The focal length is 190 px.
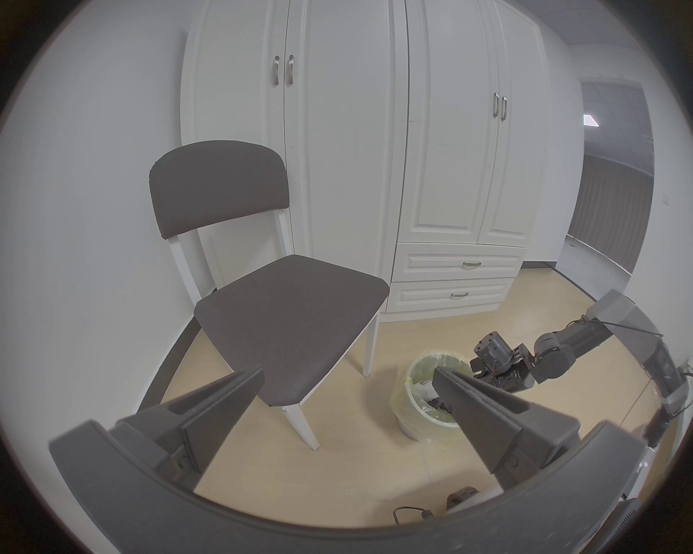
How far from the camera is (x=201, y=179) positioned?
0.333 meters

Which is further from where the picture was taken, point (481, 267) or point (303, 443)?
point (481, 267)

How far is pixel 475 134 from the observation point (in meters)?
0.502

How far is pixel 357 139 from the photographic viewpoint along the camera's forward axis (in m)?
0.519

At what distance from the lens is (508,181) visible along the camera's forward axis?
1.952ft

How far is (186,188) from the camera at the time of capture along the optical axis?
1.019 ft

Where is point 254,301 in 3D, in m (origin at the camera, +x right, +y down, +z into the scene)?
(-0.209, 0.055, 0.400)

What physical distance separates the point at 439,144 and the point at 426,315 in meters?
0.801

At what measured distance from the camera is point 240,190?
42.2 cm

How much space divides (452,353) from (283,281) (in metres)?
0.535

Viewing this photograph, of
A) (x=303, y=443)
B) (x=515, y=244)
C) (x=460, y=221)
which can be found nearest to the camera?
(x=303, y=443)

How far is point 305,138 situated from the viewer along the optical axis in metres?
0.504

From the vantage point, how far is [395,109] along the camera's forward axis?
469 mm

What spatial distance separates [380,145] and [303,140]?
25.3cm

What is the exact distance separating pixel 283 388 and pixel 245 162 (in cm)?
52.7

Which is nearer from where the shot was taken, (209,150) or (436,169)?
(209,150)

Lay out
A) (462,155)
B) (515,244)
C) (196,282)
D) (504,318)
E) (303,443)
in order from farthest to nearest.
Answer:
(504,318), (196,282), (515,244), (462,155), (303,443)

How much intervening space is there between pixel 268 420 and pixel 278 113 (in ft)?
3.331

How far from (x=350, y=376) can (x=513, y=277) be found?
3.434 feet

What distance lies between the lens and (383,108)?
466 mm

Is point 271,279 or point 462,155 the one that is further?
point 462,155

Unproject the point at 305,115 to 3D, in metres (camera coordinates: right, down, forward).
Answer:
(-0.127, -0.509, 0.465)

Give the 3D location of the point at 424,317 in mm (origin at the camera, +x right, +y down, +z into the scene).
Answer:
(425, 216, 957)
